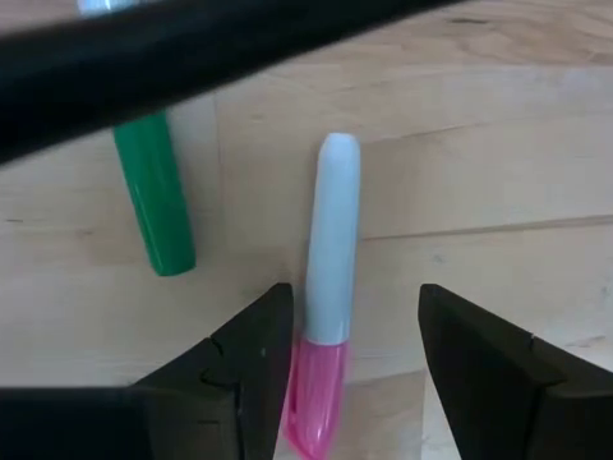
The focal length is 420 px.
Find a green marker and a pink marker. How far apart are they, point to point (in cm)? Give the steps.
Green marker: at (142, 136), depth ≈ 7.6 cm
Pink marker: at (321, 350), depth ≈ 9.9 cm
Offset across the image ≈ 5.6 cm
Depth offset = 9.9 - 7.6 = 2.3 cm
Total distance = √(offset across the image² + depth offset²) = √(5.6² + 2.3²) = 6.1 cm
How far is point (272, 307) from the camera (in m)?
0.089
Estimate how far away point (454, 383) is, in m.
0.086
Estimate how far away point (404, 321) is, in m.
0.106
